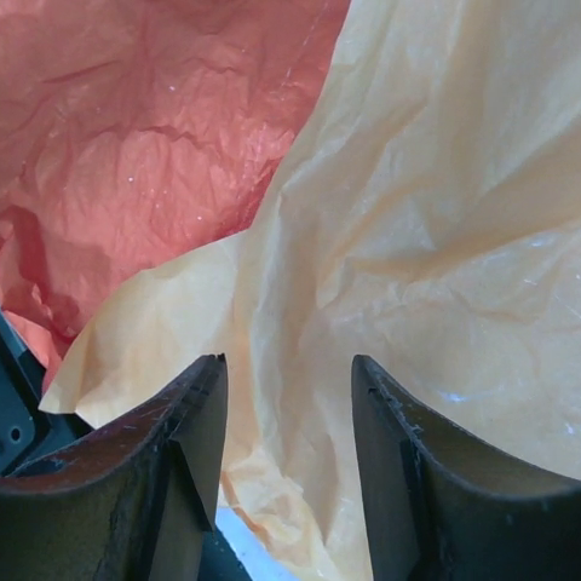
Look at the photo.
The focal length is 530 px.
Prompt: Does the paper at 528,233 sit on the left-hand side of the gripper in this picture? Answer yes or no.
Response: No.

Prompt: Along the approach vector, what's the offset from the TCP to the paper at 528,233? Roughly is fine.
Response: Approx. 0.05 m.

